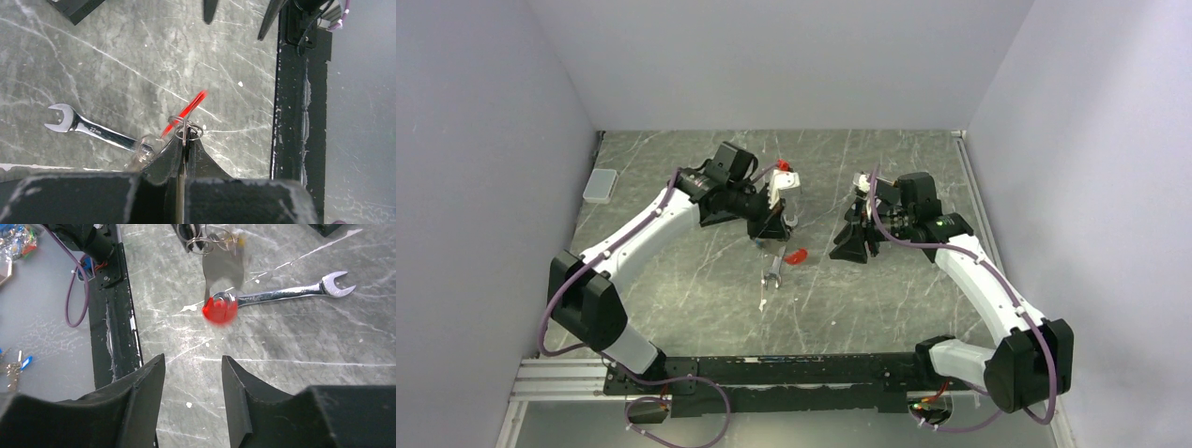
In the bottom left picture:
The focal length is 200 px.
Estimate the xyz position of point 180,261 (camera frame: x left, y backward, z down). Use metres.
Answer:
(0.044, -0.430, -0.156)

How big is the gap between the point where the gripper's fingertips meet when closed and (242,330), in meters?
0.210

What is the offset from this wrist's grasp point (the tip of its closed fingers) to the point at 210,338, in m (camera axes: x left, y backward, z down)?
(-0.021, -0.210, -0.013)

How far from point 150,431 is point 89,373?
0.390 metres

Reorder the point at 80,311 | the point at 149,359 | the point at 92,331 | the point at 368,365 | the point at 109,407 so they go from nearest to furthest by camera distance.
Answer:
the point at 109,407 < the point at 368,365 < the point at 149,359 < the point at 92,331 < the point at 80,311

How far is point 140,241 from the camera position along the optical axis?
19.35 inches

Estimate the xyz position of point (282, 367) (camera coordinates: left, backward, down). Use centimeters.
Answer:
(-12.2, -30.6, 4.9)

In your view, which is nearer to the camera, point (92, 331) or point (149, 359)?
point (149, 359)

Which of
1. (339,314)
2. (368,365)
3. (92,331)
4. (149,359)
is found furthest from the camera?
(92,331)

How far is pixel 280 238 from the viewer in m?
0.364

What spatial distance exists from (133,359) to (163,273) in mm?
194

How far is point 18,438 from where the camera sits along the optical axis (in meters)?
0.035

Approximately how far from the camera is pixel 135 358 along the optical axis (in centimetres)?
40.3

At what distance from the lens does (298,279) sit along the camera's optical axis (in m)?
0.333

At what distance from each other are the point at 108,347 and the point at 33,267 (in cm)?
45.0

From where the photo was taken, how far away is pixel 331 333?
0.295 m

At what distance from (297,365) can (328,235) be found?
0.225 meters

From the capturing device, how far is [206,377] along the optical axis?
343 millimetres

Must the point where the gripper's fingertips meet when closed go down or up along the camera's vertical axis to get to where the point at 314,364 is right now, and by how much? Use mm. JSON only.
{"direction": "down", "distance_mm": 24}

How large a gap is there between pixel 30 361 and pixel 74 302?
186 mm

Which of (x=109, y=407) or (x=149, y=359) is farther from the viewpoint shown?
(x=149, y=359)

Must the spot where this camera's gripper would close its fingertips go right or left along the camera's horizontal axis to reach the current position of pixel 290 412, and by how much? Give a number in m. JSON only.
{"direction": "right", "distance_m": 0.025}

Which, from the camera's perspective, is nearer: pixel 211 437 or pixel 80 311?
pixel 211 437

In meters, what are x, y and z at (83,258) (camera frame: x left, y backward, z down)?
(0.315, -0.537, -0.204)

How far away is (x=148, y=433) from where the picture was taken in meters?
0.103

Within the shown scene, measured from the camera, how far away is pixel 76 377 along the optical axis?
0.441 meters

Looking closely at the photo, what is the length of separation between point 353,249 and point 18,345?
0.795 m
